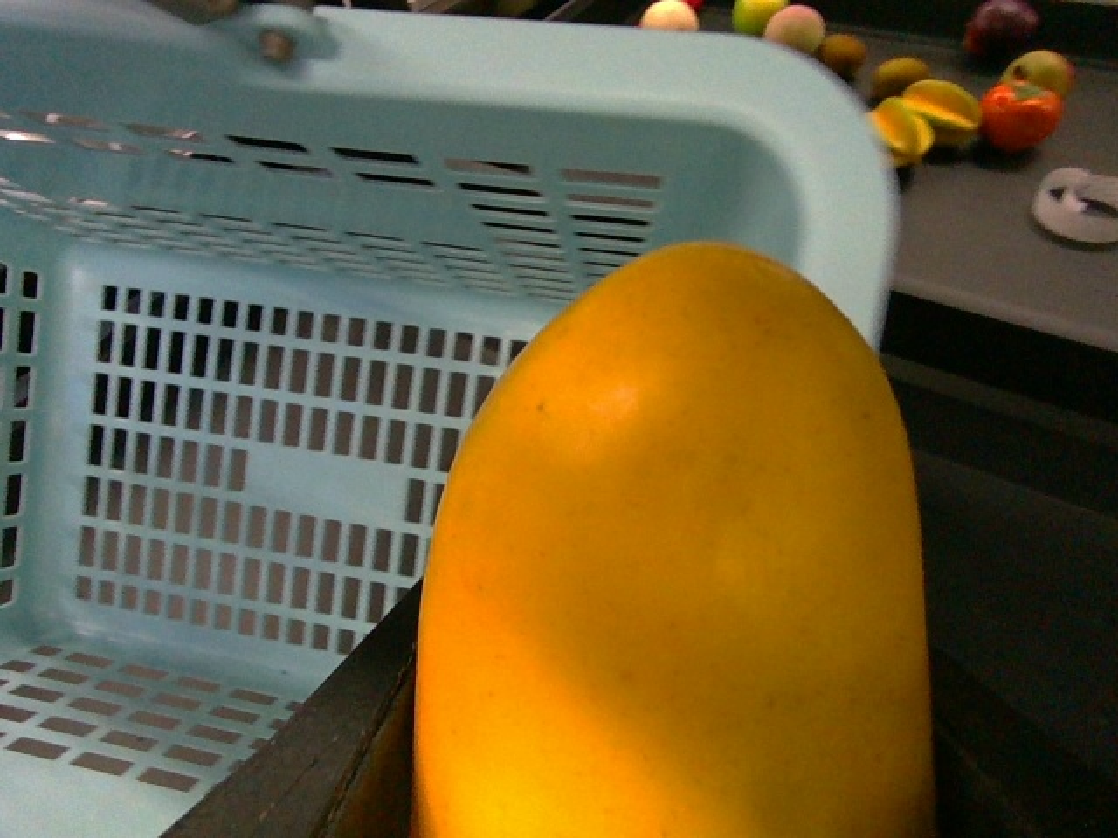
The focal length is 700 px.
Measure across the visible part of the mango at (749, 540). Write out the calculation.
Actual span ≈ 4.9 cm
Opposite edges: (434, 540), (921, 540)
Apparent span = 921 − 434 = 487 px
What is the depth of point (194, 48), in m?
0.15
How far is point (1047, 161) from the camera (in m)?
0.81
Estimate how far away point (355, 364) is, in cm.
34.7
